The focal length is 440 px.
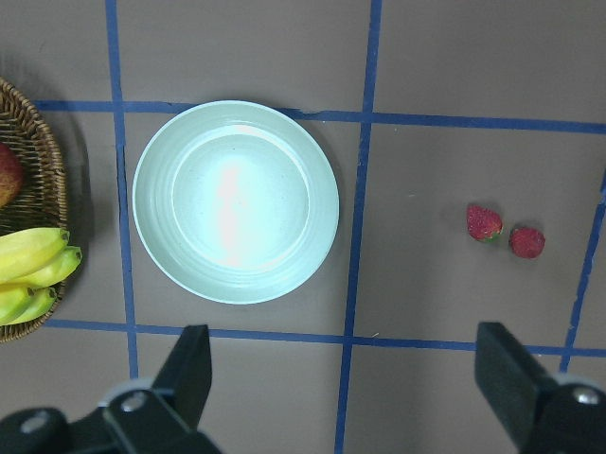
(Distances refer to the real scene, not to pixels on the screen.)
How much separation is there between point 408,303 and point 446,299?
0.130 feet

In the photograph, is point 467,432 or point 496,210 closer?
point 496,210

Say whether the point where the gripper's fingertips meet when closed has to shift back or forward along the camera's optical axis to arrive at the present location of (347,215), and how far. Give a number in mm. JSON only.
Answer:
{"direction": "forward", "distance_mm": 283}

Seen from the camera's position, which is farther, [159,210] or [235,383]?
[235,383]

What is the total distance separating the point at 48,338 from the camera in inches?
19.18

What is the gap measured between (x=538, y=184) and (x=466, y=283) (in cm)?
12.0

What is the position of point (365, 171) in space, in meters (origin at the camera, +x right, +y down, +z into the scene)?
(0.054, -0.052, 0.430)

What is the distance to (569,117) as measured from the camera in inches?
16.23

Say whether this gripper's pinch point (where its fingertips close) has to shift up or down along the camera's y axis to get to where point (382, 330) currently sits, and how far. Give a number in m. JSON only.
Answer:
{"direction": "down", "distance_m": 0.074}

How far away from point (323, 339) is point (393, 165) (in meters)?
0.20

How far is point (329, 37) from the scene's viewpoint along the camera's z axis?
15.71 inches

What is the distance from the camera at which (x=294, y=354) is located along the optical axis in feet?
1.59

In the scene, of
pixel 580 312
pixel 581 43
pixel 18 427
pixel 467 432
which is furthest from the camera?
pixel 467 432

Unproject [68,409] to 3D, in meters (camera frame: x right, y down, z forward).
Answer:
(-0.280, 0.213, 0.512)

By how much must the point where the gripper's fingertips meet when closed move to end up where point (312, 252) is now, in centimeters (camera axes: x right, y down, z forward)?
(-0.9, -1.3, 27.5)

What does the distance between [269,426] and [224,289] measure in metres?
0.19

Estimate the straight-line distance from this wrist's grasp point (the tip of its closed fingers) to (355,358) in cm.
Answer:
34.6

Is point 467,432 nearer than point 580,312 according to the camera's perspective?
No

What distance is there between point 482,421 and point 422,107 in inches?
14.12

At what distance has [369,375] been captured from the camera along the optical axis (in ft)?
1.61

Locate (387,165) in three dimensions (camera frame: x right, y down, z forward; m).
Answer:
(0.075, -0.059, 0.428)

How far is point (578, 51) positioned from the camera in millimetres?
397

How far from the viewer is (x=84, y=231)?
45.3cm

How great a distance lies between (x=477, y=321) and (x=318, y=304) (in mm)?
170

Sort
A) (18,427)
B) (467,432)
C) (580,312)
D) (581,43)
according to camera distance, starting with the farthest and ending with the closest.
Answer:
(467,432)
(580,312)
(581,43)
(18,427)

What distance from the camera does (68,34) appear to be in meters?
0.40

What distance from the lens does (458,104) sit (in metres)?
0.41
